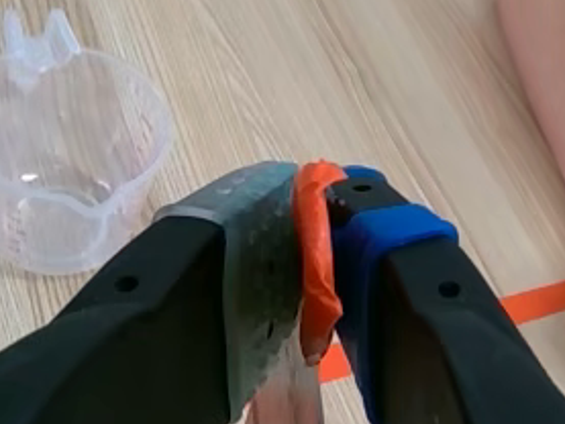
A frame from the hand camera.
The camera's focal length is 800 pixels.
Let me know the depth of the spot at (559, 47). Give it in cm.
59.6 cm

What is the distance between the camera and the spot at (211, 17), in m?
0.574 m

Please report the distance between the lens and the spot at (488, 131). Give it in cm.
59.4 cm

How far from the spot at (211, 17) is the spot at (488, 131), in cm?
22.2 cm

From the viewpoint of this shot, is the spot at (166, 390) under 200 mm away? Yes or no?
Yes

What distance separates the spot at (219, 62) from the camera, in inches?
21.7 in

